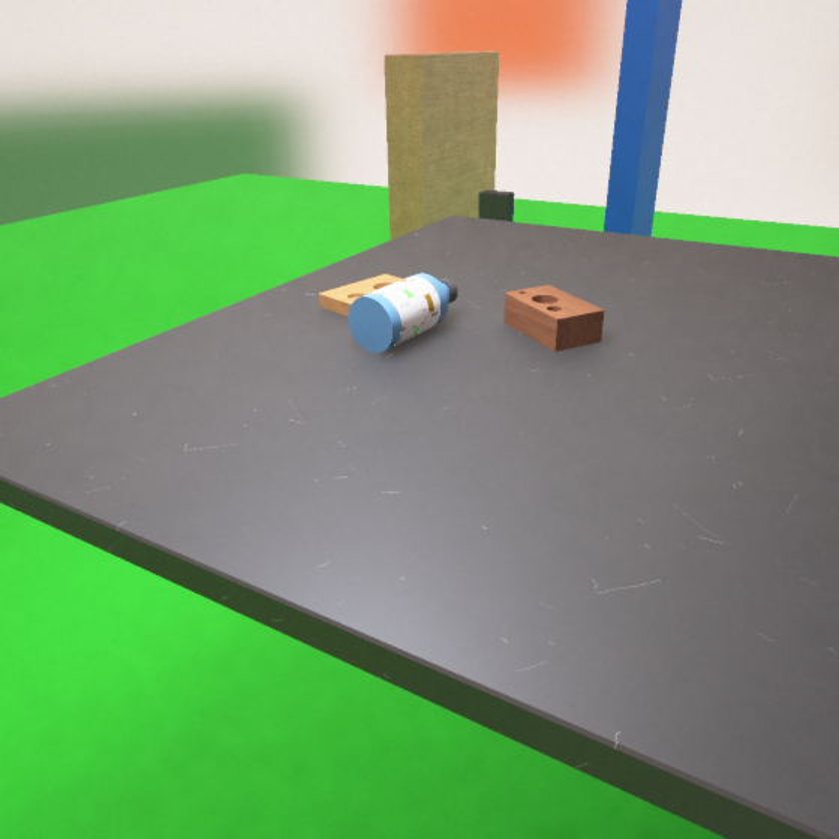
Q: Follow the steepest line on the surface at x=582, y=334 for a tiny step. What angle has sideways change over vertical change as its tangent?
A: roughly 0°
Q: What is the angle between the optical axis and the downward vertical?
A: roughly 62°
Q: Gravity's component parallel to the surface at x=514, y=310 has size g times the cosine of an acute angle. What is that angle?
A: roughly 0°
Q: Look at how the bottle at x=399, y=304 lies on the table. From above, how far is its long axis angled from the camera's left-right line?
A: roughly 53°
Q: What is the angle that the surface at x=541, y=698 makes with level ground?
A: roughly 0°
